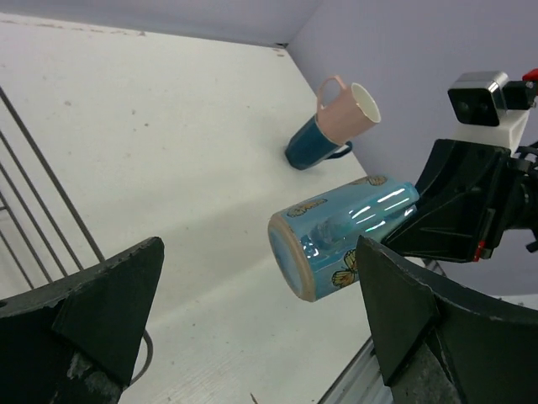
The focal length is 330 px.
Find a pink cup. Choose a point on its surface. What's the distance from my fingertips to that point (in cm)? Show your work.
Where the fingertips would meet: pixel (256, 258), depth: about 14.8 cm
Pink cup: pixel (351, 114), depth: about 56.9 cm
Forward = object depth - fingertip depth = 56.9 - 14.8 = 42.1 cm
Right of the fingertips: about 14.3 cm
Down from the fingertips: about -18.2 cm
Distance = sqrt(forward^2 + right^2 + down^2) = sqrt(42.1^2 + 14.3^2 + (-18.2)^2) = 48.0 cm
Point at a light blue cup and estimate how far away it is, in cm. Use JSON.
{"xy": [314, 235], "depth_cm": 25.4}
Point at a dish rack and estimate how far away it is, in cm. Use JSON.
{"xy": [38, 254], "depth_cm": 34.9}
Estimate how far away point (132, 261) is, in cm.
11.7
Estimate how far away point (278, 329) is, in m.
0.485
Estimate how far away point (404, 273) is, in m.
0.097
